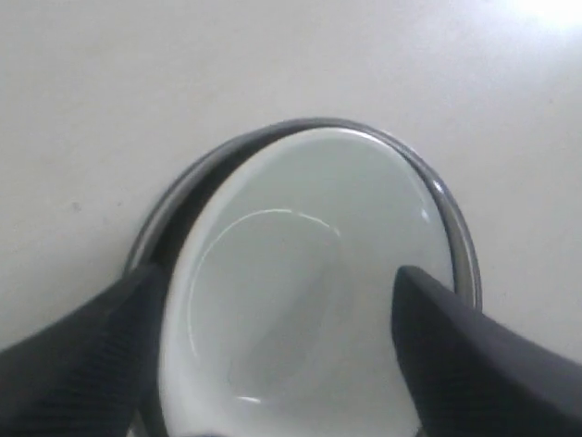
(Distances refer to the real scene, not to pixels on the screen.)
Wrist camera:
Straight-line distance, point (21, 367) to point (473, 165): 279 mm.
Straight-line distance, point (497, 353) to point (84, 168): 181 mm.
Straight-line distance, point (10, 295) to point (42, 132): 69 mm.
